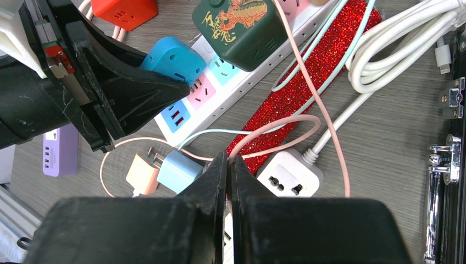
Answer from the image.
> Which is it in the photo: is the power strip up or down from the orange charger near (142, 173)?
up
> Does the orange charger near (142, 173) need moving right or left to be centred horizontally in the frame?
right
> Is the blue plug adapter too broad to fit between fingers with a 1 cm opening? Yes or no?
yes
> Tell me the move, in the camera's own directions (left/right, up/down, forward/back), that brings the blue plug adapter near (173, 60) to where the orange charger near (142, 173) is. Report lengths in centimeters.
left by 6.6 cm, down by 11.9 cm, forward by 9.7 cm
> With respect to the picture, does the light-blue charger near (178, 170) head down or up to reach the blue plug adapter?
up
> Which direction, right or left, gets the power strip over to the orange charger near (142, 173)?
left
